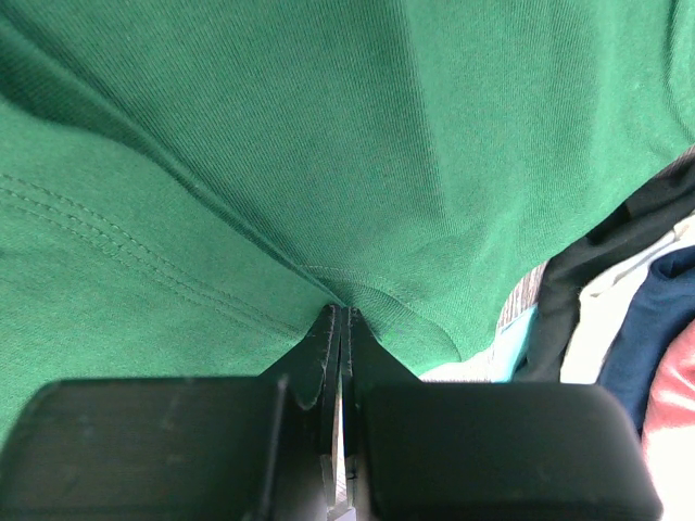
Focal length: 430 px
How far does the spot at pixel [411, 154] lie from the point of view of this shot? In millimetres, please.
118 mm.
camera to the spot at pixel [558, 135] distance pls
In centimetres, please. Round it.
14 cm.
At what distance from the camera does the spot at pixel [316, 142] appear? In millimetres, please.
106 mm.
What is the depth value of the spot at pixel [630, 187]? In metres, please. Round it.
0.18 m.
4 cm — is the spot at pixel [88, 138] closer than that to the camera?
No.
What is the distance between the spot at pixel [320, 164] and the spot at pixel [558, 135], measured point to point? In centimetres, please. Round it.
8 cm.
